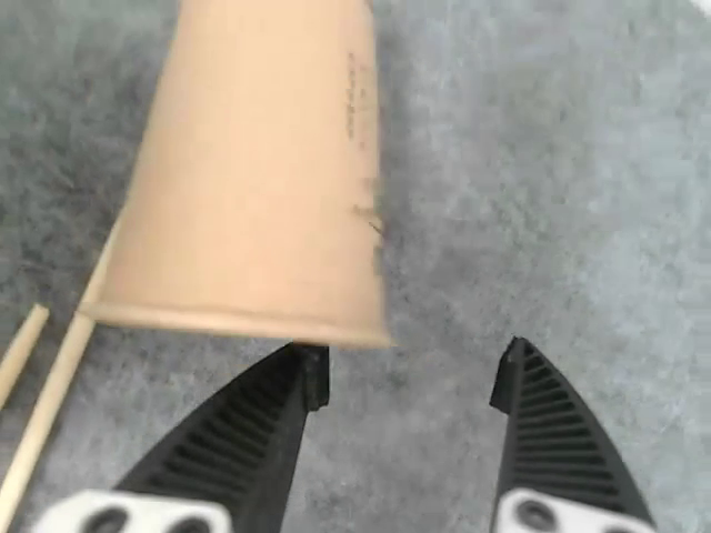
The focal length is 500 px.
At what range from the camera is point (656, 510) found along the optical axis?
0.208 meters

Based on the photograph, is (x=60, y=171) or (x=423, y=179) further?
(x=423, y=179)

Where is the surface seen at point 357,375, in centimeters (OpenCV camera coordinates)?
(-0.3, 3.7, 17.0)

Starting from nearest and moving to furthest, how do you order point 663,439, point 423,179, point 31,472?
point 31,472 → point 423,179 → point 663,439

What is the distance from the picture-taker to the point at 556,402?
0.340 ft

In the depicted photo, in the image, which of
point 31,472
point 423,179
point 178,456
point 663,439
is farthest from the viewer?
point 663,439

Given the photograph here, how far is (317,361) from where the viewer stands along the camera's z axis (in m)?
0.119

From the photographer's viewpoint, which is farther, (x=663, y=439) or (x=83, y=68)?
(x=663, y=439)

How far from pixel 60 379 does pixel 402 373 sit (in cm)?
10.5

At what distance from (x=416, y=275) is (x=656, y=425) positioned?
125 mm

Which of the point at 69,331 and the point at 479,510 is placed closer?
the point at 69,331

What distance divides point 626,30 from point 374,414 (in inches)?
7.13

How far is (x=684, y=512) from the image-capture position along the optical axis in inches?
8.40

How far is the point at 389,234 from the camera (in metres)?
0.175

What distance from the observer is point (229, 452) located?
8.9 cm

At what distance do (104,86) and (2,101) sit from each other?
0.028 metres

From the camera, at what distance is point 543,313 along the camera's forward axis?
0.193 metres

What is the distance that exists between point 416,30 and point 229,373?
134mm

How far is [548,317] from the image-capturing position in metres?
0.193

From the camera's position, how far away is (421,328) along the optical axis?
17.8cm

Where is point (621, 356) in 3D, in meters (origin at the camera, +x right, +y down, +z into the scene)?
(0.103, 0.036, 0.204)

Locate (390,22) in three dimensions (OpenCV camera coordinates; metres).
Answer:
(0.008, -0.085, 0.176)

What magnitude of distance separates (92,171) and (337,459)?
11.8 cm
